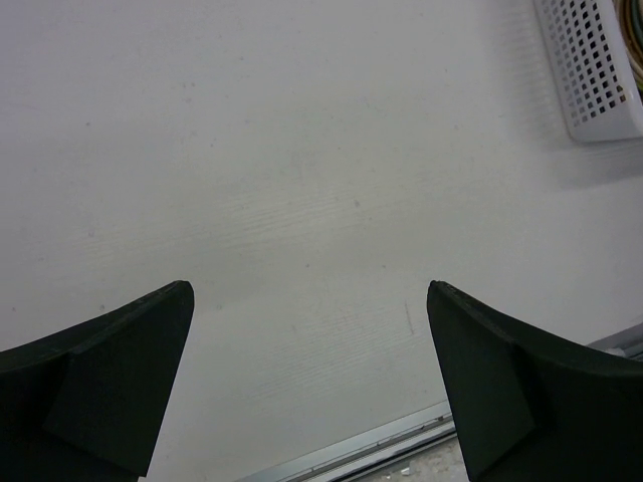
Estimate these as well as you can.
Tell me the sideways offset of the white slotted bin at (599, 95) relative to the end effector. Reply in plain English. -> Estimate: 283 mm right.
How far does the camera sit from the white slotted bin? Reply in plain English. -> Estimated at 391 mm.
